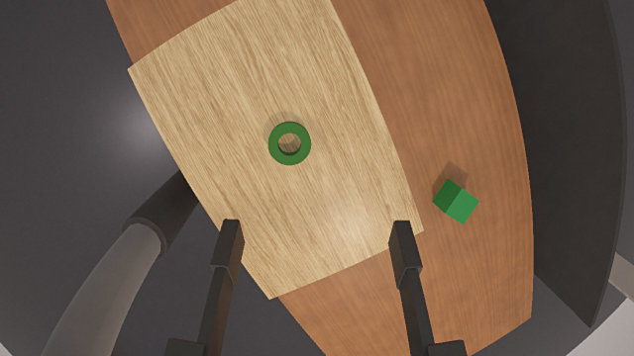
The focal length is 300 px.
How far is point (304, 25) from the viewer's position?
0.366 m

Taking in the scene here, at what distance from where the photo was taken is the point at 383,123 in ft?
1.385

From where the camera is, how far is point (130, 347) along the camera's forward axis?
65.72 inches

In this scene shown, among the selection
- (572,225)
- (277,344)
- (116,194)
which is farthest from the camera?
(277,344)

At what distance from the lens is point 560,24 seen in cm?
33.6

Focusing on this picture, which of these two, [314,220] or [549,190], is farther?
[549,190]

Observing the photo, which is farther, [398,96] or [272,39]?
[398,96]

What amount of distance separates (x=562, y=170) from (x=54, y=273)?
8.682ft

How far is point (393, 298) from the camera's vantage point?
1.764ft

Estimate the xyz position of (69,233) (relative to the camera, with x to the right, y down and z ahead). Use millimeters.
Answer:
(-1506, 341, 1333)

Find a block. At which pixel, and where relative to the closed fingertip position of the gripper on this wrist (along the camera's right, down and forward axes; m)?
(455,202), offset (0.215, 0.010, 0.278)

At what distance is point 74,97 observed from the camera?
43.41 inches

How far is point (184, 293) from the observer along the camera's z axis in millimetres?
1522

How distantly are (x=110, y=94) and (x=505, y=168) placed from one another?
153.7 centimetres

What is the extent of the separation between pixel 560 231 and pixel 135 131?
1.661m

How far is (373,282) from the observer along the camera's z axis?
1.699 feet

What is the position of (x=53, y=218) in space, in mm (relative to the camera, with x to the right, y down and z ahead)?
(-1611, 246, 1290)

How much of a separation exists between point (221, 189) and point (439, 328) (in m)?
0.573
